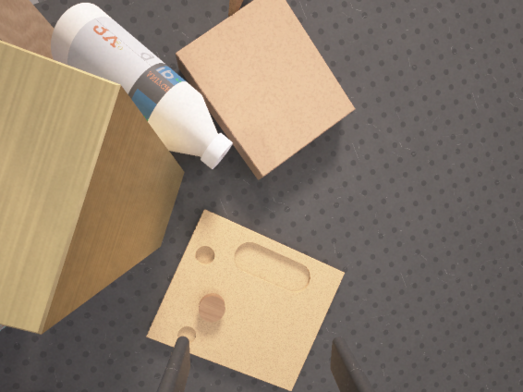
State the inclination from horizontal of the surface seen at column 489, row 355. 0 degrees
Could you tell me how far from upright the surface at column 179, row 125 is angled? 58 degrees
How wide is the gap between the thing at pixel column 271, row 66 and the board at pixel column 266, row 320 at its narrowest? 5.0 centimeters
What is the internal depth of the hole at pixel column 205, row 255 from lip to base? 0.6 centimeters
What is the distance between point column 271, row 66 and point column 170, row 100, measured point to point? 10.3 centimeters
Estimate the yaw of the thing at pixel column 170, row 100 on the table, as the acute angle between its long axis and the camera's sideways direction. 38 degrees
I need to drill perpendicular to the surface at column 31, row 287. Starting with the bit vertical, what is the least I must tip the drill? 0 degrees
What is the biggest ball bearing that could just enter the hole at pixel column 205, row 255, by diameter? 1.9 centimeters
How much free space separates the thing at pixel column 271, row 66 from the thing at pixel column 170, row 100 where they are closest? 0.4 centimeters
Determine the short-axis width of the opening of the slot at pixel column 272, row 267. 3.1 centimeters
